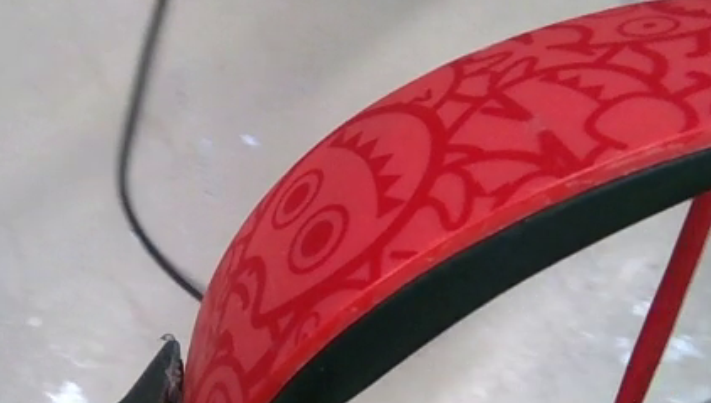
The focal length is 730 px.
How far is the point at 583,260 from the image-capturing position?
0.364 m

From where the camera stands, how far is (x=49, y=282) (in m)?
0.333

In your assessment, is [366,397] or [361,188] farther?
[366,397]

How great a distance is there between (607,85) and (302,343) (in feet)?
0.145

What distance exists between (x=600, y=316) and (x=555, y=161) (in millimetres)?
307

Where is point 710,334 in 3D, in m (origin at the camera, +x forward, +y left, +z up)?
(0.367, -0.169, -0.065)

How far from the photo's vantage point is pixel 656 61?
0.284 ft

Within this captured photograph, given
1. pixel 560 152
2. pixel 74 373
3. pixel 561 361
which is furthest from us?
pixel 561 361

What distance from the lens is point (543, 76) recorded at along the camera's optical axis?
0.090 metres

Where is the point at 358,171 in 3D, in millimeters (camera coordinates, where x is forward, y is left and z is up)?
(92, 0, 4)

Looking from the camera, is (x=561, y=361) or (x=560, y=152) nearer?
(x=560, y=152)

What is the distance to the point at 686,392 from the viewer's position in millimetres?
363

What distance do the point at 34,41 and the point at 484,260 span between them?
1.076 ft

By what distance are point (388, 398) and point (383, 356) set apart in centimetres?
27.4

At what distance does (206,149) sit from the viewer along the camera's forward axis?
0.348 m

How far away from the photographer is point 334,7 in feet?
1.188

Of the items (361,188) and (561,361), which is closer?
(361,188)

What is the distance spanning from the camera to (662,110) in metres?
0.079

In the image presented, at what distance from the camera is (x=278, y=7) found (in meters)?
0.359

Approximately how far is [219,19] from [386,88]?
8.9cm

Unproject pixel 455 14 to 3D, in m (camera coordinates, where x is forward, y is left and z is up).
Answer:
(0.369, -0.048, 0.091)

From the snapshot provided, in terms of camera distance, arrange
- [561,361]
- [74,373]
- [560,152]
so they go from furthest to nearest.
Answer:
[561,361], [74,373], [560,152]

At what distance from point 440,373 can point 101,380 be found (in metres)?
0.162
